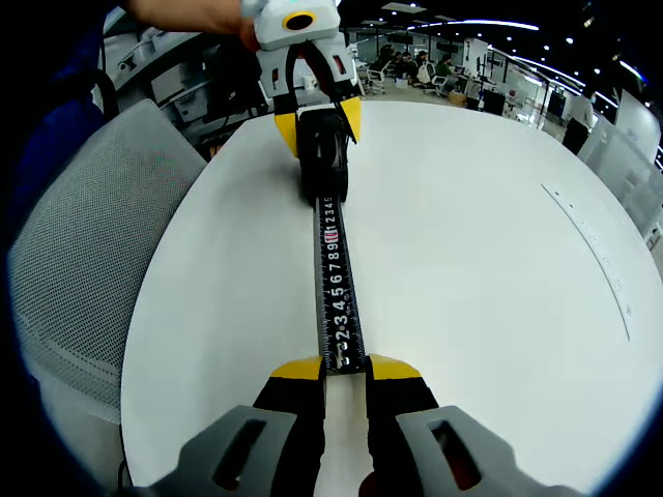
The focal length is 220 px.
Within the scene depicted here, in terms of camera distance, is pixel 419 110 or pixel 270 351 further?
pixel 419 110

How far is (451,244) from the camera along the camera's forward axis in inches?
7.15

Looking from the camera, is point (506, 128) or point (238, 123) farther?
point (238, 123)

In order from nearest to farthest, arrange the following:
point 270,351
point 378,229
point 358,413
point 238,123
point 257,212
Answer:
point 358,413
point 270,351
point 378,229
point 257,212
point 238,123

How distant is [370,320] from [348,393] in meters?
0.053

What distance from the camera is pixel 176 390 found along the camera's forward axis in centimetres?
11.1

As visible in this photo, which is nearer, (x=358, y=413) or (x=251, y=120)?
(x=358, y=413)

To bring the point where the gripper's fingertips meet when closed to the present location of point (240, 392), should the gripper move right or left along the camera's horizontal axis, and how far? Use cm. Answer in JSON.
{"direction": "left", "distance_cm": 7.1}

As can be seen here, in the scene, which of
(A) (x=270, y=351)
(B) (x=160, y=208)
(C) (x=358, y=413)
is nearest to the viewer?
(C) (x=358, y=413)

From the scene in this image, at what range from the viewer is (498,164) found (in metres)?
0.280

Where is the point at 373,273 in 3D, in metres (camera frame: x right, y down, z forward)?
(0.026, 0.015, 0.169)

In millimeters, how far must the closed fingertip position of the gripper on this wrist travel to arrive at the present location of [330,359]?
16

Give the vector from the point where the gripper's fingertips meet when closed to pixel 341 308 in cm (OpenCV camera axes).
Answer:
(-0.3, -2.9, 0.7)

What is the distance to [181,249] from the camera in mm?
202

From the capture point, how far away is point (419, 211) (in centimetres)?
21.0

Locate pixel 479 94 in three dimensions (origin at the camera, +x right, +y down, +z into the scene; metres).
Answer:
(2.918, -3.352, 2.988)

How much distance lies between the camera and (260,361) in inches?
5.15

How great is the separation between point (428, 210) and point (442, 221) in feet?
0.063

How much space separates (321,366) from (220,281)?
12.8cm

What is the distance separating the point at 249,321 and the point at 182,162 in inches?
13.29

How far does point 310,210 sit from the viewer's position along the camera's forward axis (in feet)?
0.719

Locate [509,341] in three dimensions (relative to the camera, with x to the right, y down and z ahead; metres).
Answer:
(0.129, 0.066, 0.122)

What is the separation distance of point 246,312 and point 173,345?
7.9cm

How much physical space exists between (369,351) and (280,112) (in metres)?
0.223

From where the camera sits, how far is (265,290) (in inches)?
6.51

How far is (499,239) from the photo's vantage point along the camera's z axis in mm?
181

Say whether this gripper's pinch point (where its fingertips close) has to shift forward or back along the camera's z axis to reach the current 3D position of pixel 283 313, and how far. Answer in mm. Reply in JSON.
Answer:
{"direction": "forward", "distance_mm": 28}
